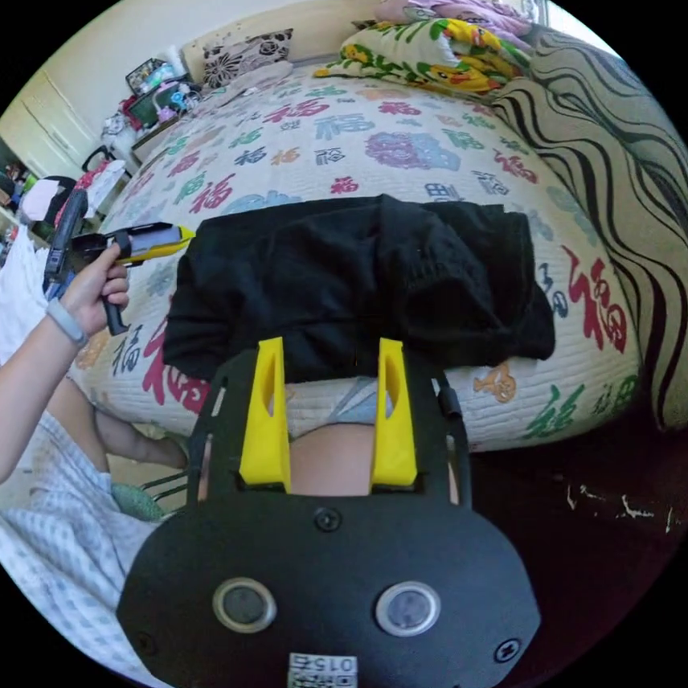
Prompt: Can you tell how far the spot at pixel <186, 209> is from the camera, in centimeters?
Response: It's about 37.5 centimeters away.

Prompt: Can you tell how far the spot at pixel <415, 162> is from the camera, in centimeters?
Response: It's about 32.0 centimeters away.

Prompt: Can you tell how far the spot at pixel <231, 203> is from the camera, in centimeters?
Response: It's about 35.0 centimeters away.

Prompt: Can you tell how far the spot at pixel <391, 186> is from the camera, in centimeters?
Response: It's about 30.7 centimeters away.

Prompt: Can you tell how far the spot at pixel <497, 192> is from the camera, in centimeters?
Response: It's about 29.2 centimeters away.

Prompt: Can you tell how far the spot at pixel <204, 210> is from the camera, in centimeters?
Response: It's about 35.9 centimeters away.

